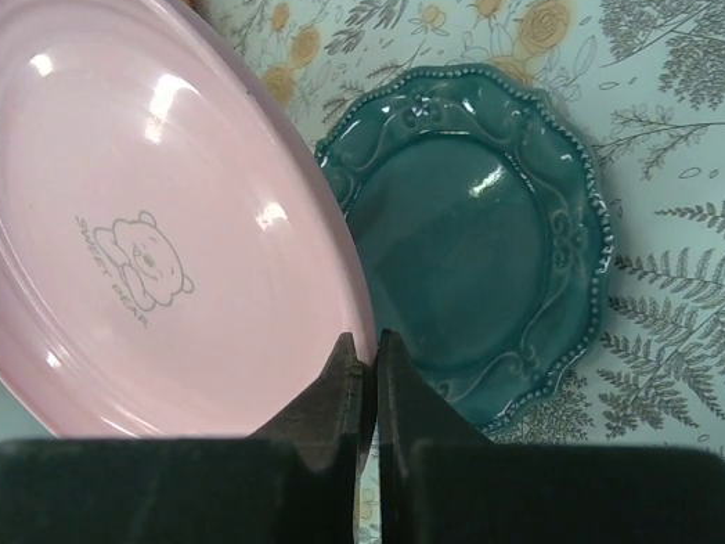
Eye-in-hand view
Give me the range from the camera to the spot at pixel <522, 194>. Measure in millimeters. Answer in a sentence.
From the viewpoint of this photo, the spot at pixel <522, 194> is 279 mm away.

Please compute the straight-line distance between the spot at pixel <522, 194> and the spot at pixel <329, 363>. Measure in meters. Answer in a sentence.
distance from the spot at pixel <522, 194> to the spot at pixel <329, 363> is roughly 0.196 m

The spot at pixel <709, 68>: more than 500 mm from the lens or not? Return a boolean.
False

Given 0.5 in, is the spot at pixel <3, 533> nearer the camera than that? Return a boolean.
False

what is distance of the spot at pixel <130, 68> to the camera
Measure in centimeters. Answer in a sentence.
From the lens, the spot at pixel <130, 68> is about 14.4 cm away.

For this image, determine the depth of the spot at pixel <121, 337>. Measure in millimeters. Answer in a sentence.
The z-distance from the camera to the spot at pixel <121, 337> is 208 mm.

